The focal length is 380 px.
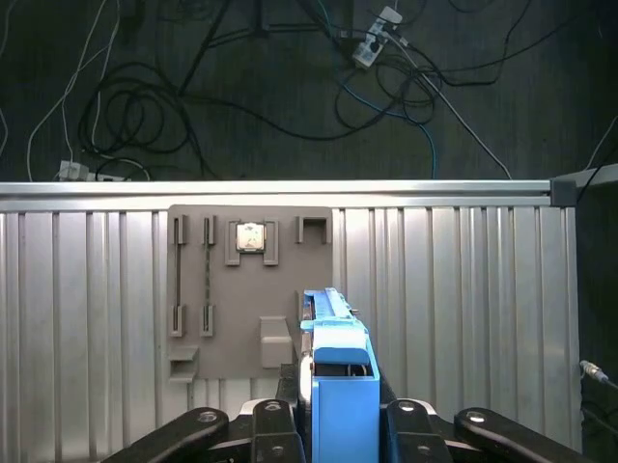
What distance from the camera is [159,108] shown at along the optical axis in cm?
125.2

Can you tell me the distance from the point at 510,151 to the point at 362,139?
53.2 cm

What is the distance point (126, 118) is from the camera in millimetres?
1242

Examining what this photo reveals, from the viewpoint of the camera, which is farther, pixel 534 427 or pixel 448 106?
pixel 448 106

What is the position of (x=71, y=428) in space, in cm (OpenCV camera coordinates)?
(-28.9, 23.5, 46.1)

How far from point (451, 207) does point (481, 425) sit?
0.44 metres

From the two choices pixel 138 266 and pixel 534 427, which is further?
pixel 534 427

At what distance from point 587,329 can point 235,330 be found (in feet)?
4.79

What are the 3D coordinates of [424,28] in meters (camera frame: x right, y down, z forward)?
(0.401, -0.725, 1.323)

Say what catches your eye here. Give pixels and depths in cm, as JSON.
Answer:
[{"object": "ribbed metal table", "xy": [463, 290], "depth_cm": 51.0}, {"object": "disk", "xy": [338, 370], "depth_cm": 12.1}, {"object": "floor", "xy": [146, 107], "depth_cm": 124.8}, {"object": "grey fixture plate", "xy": [242, 290], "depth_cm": 47.5}]

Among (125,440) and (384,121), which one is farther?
(384,121)

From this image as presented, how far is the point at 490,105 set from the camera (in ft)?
4.39

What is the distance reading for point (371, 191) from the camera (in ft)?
1.65

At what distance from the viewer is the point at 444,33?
132.9cm

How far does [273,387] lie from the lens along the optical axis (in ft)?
1.59

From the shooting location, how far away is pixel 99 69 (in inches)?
48.71

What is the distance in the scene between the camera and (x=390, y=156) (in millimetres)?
1313
